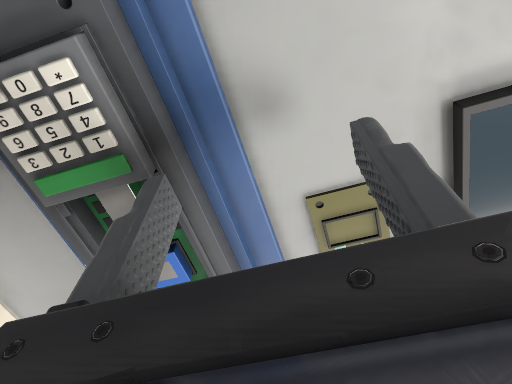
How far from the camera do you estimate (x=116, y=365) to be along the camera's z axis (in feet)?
0.20

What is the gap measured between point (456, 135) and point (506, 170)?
3.8 cm

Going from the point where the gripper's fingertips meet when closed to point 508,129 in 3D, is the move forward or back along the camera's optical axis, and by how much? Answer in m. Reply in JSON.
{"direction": "forward", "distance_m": 0.034}

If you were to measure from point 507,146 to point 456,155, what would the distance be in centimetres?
2.5

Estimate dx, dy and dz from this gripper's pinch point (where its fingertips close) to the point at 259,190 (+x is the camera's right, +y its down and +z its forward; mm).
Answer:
(1, 10, 67)

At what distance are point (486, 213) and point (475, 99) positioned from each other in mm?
77

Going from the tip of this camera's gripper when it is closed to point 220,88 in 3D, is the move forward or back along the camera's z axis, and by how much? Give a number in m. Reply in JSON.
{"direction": "forward", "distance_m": 0.028}

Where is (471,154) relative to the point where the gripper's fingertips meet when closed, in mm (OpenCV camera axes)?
(121, -11, 43)

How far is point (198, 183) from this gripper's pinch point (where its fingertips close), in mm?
52

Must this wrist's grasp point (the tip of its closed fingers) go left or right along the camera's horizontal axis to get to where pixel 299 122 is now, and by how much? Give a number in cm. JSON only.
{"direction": "right", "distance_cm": 2.3}

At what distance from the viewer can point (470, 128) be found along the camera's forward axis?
0.19 m

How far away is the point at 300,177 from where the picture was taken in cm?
22.0

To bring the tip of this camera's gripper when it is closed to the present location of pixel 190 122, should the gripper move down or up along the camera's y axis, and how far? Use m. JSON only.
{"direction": "up", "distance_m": 0.026}

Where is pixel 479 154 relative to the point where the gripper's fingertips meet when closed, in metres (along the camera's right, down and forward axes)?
(0.126, -0.011, 0.043)

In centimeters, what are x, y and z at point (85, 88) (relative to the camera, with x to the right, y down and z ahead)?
(-7.0, -4.2, 14.2)

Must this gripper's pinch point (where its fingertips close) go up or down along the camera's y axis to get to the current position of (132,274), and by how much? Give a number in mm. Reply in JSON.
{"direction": "down", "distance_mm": 37}

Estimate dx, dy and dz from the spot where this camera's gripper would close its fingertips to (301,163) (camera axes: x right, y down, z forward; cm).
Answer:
(2.7, -0.7, 5.9)

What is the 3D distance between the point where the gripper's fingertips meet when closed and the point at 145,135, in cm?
5.7

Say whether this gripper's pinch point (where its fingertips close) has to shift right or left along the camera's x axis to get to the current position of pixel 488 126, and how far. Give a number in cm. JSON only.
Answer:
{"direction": "right", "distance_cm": 12.5}

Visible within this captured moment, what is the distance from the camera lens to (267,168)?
0.22 meters
